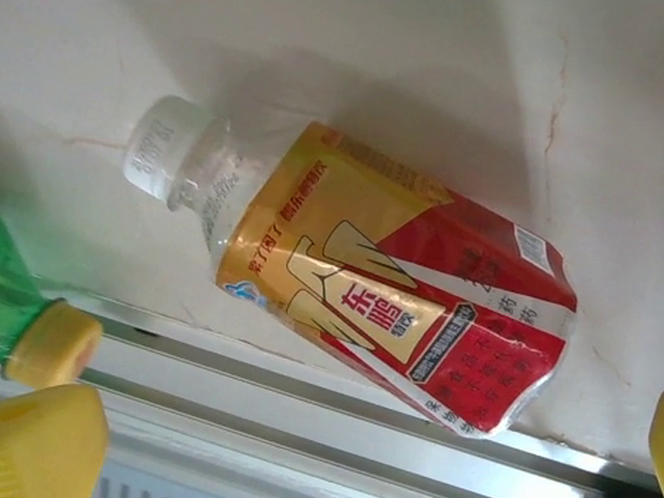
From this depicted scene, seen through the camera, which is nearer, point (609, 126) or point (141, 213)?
point (609, 126)

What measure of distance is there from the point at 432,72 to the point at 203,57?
0.245 feet

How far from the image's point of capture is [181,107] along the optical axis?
0.16 meters

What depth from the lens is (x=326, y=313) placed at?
145mm

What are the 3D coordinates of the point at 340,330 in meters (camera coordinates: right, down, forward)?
(0.002, 0.021, 0.147)

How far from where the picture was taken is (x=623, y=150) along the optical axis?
0.541ft

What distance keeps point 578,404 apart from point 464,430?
0.08 meters

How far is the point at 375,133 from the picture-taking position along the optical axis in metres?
0.18

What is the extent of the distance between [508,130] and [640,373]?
0.340ft

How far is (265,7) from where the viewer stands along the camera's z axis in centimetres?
17.0

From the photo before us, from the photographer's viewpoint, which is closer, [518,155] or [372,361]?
[372,361]

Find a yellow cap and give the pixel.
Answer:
(54, 346)

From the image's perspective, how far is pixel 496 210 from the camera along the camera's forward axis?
18.2 centimetres

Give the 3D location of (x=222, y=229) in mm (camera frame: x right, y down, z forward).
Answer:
(-28, -5, 145)

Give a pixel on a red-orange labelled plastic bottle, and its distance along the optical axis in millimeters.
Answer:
(386, 288), 139 millimeters

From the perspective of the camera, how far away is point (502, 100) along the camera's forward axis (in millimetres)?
167

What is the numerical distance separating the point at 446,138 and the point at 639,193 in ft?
0.21

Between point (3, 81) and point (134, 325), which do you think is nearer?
point (3, 81)

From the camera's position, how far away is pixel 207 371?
0.784 ft
